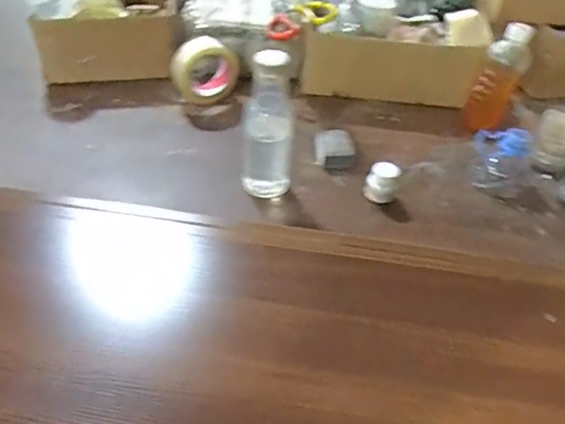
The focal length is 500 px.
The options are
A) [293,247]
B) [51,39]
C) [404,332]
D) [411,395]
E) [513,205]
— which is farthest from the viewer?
[51,39]

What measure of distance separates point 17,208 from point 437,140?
0.629 meters

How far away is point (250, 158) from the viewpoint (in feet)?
2.310

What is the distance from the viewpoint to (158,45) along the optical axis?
2.909 ft

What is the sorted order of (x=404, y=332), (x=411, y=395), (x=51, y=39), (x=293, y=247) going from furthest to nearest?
(x=51, y=39) → (x=293, y=247) → (x=404, y=332) → (x=411, y=395)

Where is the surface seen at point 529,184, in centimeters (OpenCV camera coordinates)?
(36.5, -4.1, 75.1)

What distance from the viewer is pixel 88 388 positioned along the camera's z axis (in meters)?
0.432

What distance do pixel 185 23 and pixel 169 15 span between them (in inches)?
1.28

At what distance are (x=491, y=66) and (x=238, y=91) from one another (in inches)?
16.38

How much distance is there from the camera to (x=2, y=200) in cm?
59.7

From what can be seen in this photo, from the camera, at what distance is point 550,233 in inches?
26.90

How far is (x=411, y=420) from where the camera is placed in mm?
438

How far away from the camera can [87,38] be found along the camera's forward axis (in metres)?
0.863

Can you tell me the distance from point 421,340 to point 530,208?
35.3 centimetres

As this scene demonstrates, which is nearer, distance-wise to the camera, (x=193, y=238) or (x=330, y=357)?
(x=330, y=357)

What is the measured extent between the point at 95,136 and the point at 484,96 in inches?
24.25

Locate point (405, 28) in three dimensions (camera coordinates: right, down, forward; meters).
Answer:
(0.229, -0.343, 0.934)

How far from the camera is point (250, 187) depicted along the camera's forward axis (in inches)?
28.65

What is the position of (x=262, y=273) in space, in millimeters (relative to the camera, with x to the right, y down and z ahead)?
(-22, 67, 544)

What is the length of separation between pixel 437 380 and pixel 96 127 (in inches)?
23.86

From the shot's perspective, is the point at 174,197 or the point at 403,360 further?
the point at 174,197

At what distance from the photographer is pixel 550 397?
45.7 cm

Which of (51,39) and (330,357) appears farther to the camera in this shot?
(51,39)
